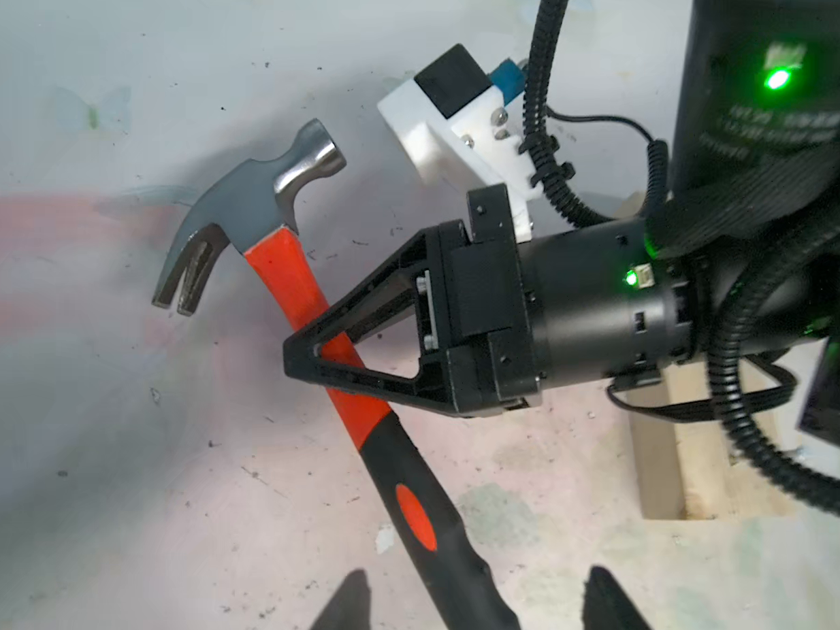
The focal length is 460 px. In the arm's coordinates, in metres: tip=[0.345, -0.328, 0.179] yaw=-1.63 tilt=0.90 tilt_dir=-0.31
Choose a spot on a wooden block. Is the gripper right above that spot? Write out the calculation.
Wooden block: pixel (693, 484)
Going straight down, the gripper lands at: (383, 544)
Offset right in the image ≈ 0.169 m
Offset up in the image ≈ 0.028 m
Image right, in the arm's axes = (cos(yaw), sin(yaw)) = (cos(-1.63), sin(-1.63)) = (-0.059, -0.998)
Image up, in the arm's axes = (-sin(yaw), cos(yaw)) = (0.998, -0.059)
Move = offset right × image right + offset up × image up = 0.169 × (-0.059, -0.998) + 0.028 × (0.998, -0.059) = (0.018, -0.170) m
New position = tip + move = (0.345, -0.328) + (0.018, -0.170) = (0.363, -0.498) m
Distance to move = √(0.018² + (-0.170)²) = 0.171 m
Lined up (within 0.02 m)? 0.171 ≥ 0.02, so no
